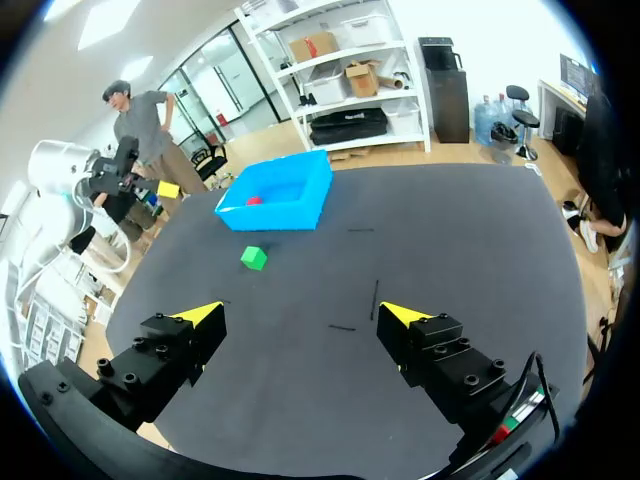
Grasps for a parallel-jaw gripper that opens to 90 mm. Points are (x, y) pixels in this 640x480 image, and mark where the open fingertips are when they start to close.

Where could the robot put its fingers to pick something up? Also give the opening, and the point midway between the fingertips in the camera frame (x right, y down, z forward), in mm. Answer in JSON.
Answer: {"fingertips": [[243, 274], [261, 245]], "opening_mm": 67, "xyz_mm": [-105, 50, 385]}

